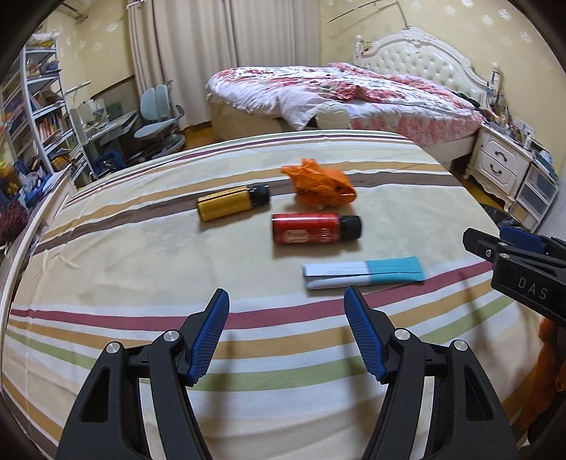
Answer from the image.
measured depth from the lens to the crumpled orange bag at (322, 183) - 0.178 m
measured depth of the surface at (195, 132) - 2.320 m
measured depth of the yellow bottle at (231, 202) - 0.195 m
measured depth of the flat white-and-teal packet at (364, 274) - 0.142 m
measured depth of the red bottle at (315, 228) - 0.160 m
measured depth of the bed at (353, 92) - 0.567 m
